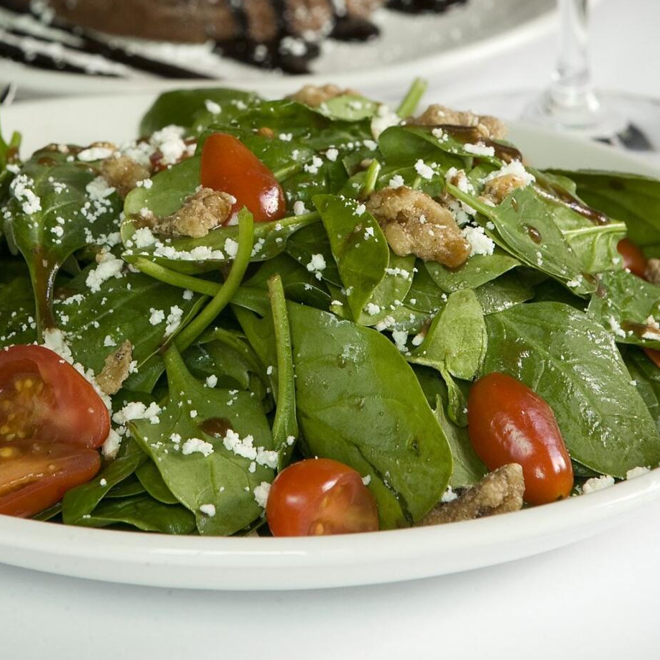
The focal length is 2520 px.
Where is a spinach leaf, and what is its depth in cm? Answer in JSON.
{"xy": [367, 412], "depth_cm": 41.3}
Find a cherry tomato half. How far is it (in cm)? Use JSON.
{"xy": [18, 476], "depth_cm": 40.7}
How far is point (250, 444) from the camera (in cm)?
41.4
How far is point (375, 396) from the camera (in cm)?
41.3
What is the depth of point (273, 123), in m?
0.473
